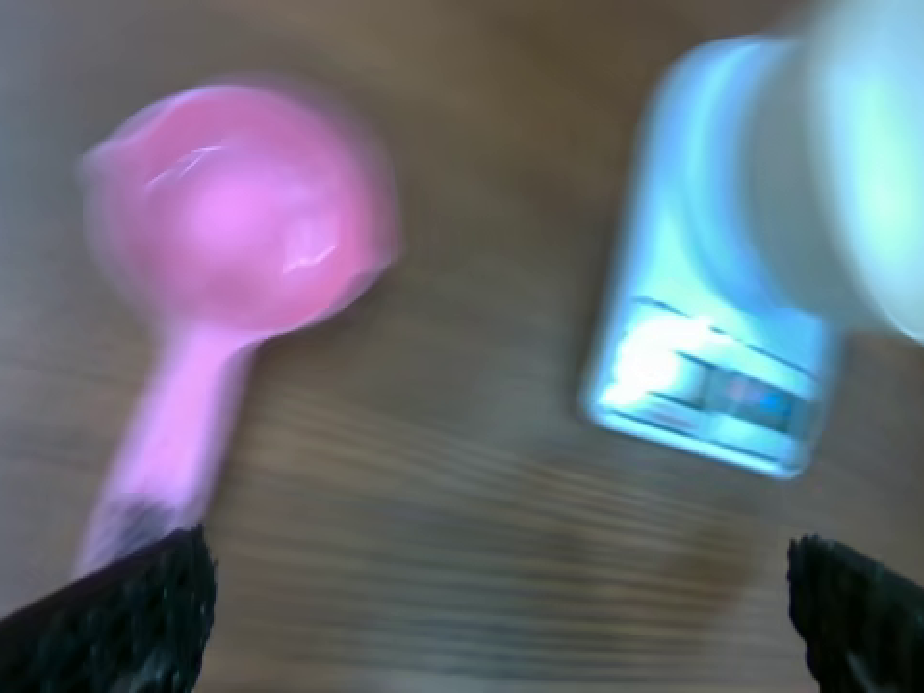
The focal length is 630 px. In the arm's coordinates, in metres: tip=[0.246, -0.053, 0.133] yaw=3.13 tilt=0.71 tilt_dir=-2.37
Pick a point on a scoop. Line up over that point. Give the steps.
Scoop: pixel (237, 203)
Spot straight below the gripper: (295, 448)
Gap right in the picture ≈ -0.022 m
Gap up in the picture ≈ 0.083 m
Picture right, in the arm's axes = (cos(yaw), sin(yaw)) = (cos(3.13), sin(3.13)) = (-1.000, 0.012)
Picture up, in the arm's axes = (-sin(yaw), cos(yaw)) = (-0.012, -1.000)
Move = gap right * picture right + gap up * picture up = -0.022 * (-1.000, 0.012) + 0.083 * (-0.012, -1.000) = (0.021, -0.083) m
New position = tip + move = (0.246, -0.053) + (0.021, -0.083) = (0.267, -0.136) m
Distance to move = sqrt(0.021^2 + (-0.083)^2) = 0.086 m
Lined up before the move (within 0.02 m)? 0.086 >= 0.02, so no
